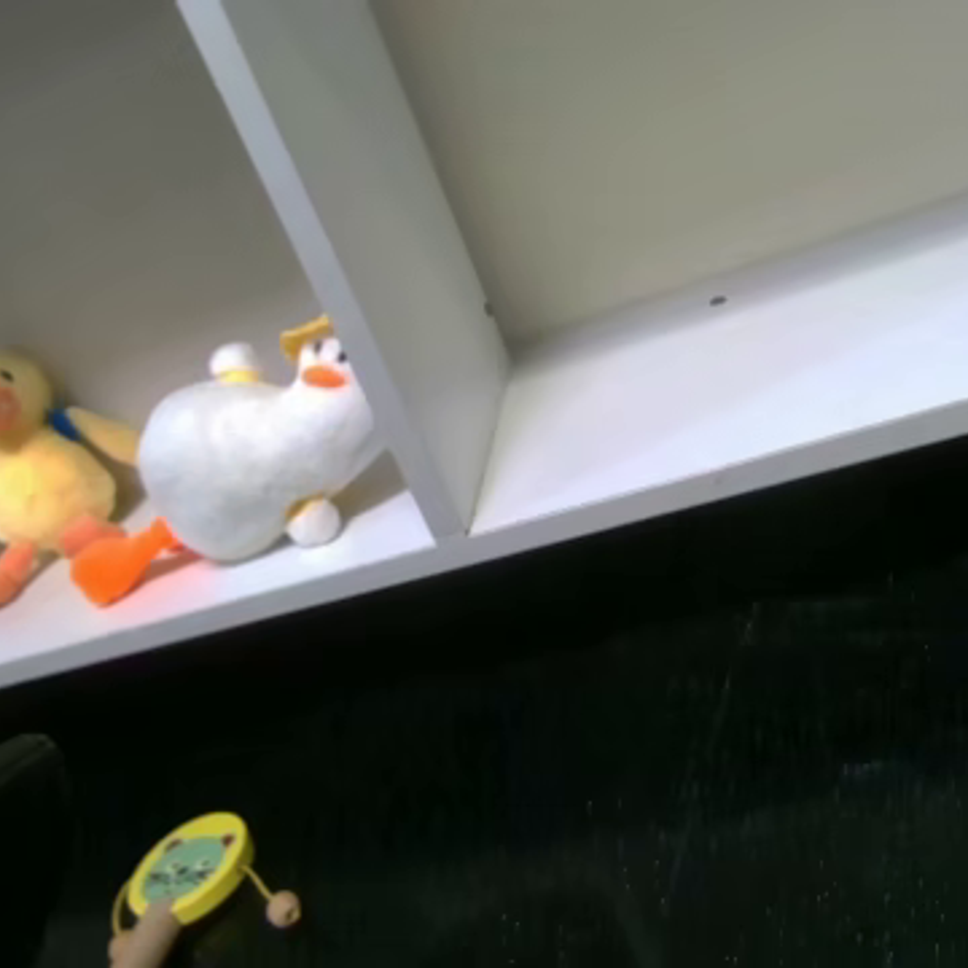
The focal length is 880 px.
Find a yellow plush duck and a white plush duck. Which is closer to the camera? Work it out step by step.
Yellow plush duck: at (30, 469), depth ≈ 45.0 cm
White plush duck: at (259, 447), depth ≈ 34.8 cm
Compare the depths: 34.8 < 45.0
Answer: white plush duck
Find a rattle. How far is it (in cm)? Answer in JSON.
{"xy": [192, 869], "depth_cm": 33.9}
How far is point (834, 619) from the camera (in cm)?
34.3
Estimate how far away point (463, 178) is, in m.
0.453
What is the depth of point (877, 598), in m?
0.343
